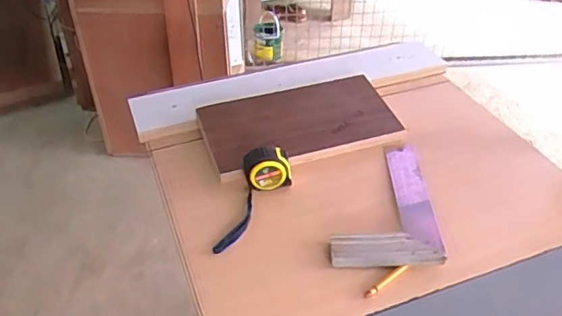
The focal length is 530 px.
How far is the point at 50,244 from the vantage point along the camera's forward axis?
1.844 m

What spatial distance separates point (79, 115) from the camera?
2466mm

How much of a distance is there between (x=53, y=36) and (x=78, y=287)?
141.3 centimetres

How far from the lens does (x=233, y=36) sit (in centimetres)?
210.3

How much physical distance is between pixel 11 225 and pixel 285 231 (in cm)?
155.0

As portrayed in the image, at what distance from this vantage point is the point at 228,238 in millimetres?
673

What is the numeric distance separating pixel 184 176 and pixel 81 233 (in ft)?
4.096

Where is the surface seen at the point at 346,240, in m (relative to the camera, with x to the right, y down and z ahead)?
(0.081, 0.103, 0.660)

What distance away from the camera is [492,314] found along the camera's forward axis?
0.591 m

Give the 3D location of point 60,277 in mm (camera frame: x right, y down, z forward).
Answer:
(-720, 389, 1735)

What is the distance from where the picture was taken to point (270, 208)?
72.8 centimetres

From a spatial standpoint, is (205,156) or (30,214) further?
(30,214)

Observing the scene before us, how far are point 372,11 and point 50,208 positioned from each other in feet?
5.197

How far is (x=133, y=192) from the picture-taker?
1.984 meters

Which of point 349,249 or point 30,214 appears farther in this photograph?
point 30,214

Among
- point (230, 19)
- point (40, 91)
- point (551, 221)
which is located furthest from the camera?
point (40, 91)

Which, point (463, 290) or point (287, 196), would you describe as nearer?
point (463, 290)

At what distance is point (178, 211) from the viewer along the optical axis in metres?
0.738

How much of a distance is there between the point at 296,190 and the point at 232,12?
1.364m

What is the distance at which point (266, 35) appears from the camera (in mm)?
2627

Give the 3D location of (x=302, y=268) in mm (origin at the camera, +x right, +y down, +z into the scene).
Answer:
(26, 133, 640)

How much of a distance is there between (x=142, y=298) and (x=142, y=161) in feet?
2.158

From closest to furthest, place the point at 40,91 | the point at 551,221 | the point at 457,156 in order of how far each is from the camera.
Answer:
the point at 551,221 → the point at 457,156 → the point at 40,91
